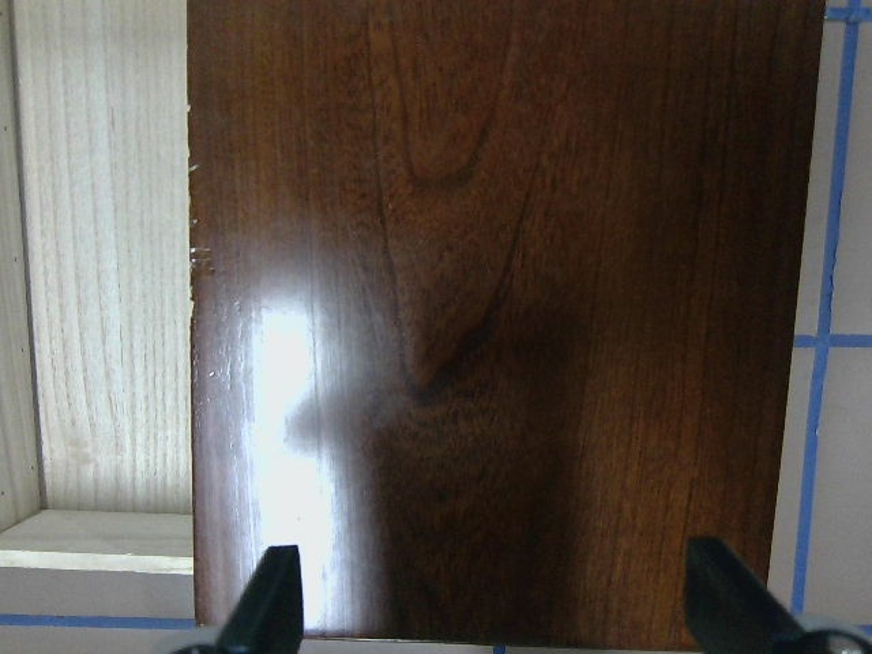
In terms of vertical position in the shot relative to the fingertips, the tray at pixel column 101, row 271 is further up.
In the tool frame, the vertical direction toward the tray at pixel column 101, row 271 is up.
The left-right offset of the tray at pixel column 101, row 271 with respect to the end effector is 27 cm left.
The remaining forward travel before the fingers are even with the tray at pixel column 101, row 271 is 32 cm.
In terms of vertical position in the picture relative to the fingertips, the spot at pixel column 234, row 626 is further down.
